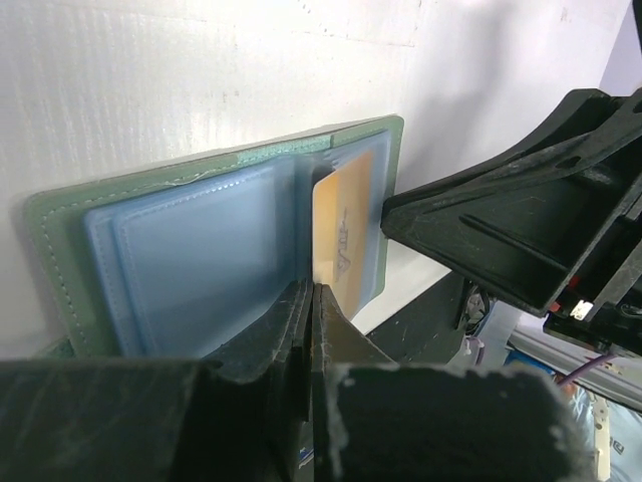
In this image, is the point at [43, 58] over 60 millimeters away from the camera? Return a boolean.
True

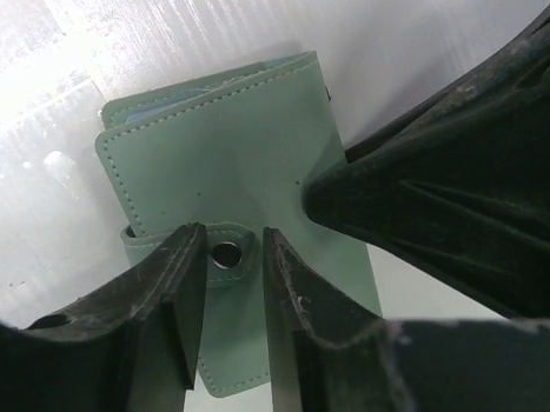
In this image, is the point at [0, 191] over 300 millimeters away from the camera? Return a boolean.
False

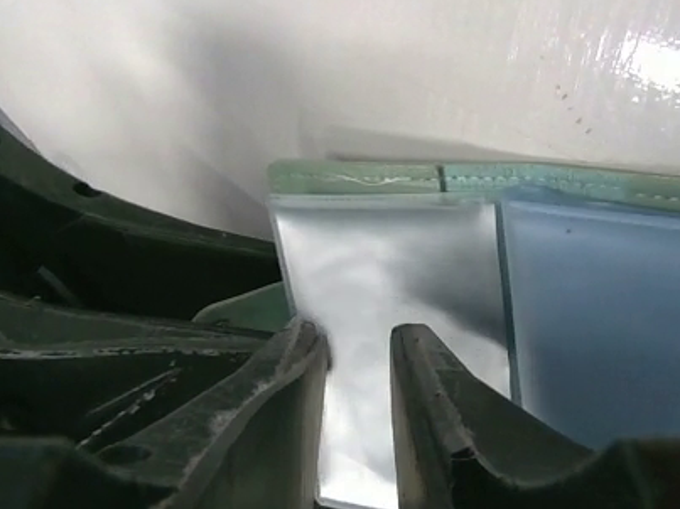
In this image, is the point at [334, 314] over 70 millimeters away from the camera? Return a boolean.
True

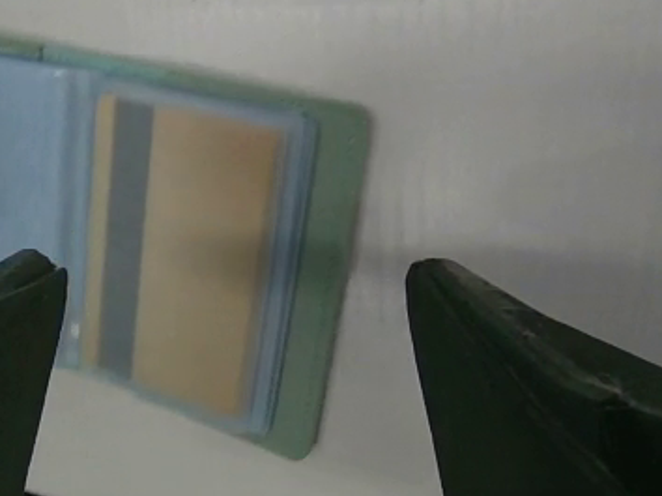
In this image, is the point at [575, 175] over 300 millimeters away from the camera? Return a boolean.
False

